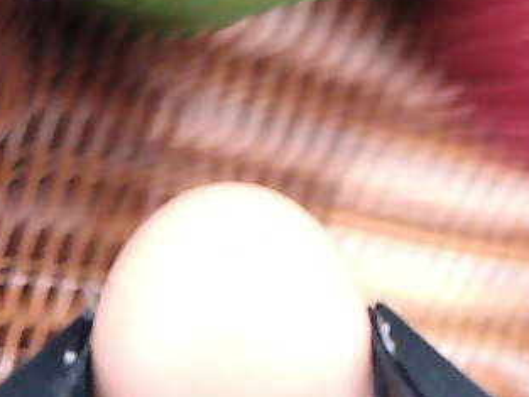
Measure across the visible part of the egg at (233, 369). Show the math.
Real size ≈ 4.0 cm
Endpoints: (93, 369), (370, 369)
Size in the image = 370 - 93 = 277 px
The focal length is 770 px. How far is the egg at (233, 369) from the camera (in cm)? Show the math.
Distance from the camera = focal length * real size / size in the image = 770 * 4.0 / 277 = 11.1 cm
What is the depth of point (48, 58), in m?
0.15
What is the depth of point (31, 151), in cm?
15.8
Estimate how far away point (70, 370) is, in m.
0.10
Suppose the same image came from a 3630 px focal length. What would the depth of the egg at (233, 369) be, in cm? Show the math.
Distance from the camera = focal length * real size / size in the image = 3630 * 4.0 / 277 = 52.4 cm
